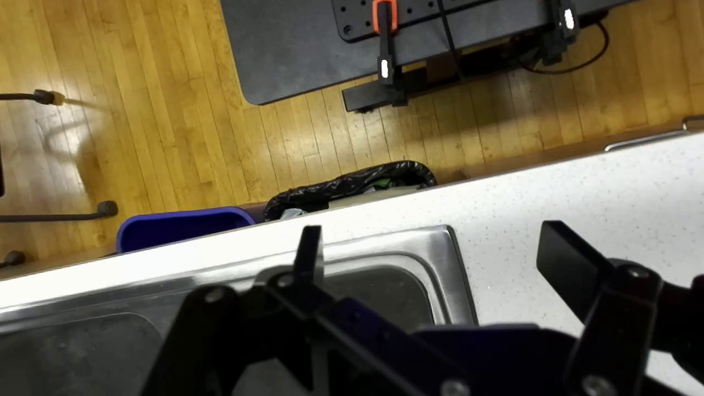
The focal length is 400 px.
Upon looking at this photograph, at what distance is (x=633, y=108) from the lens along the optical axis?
4.238ft

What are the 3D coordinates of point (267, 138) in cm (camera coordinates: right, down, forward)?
(-34.2, -21.4, 155.6)

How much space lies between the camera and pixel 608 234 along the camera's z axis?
1.452 ft

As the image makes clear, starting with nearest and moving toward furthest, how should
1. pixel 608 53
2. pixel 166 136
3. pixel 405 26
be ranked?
pixel 405 26 → pixel 608 53 → pixel 166 136

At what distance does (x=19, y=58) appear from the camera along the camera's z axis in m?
1.769

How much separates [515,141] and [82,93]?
1765 millimetres

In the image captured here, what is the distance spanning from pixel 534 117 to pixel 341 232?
1.105m

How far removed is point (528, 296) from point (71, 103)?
198.1 cm

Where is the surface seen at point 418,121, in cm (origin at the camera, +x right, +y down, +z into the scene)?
(22.6, -25.9, 143.6)

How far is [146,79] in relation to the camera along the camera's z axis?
1.639 meters

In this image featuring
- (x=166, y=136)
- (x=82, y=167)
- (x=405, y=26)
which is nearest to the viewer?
(x=405, y=26)

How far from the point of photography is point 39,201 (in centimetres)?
183.8

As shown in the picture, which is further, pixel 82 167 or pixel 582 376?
pixel 82 167

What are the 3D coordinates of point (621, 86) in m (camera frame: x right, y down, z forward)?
(0.853, -0.343, 1.288)

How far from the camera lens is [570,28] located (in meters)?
0.441

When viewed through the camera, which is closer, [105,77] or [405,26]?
[405,26]

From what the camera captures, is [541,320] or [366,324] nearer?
[366,324]

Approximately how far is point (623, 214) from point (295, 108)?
49.15 inches

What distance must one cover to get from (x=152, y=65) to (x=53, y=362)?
1.270 m

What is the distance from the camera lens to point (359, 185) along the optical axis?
88.8 centimetres

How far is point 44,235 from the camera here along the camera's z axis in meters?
1.841

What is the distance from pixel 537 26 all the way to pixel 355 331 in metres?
0.489

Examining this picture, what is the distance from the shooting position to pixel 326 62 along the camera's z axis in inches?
20.41
